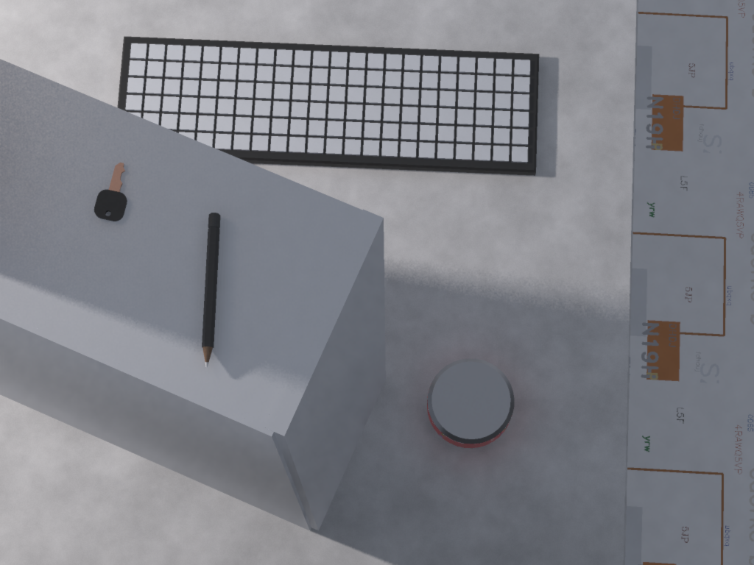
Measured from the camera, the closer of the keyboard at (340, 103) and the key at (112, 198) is the key.
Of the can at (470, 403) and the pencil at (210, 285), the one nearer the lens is the pencil.
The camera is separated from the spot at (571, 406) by 1.74 m.
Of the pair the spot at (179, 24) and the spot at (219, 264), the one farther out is the spot at (179, 24).
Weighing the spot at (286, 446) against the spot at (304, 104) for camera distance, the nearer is the spot at (286, 446).
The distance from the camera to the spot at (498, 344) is 1.76 m.
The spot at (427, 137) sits 1.79 m from the camera.
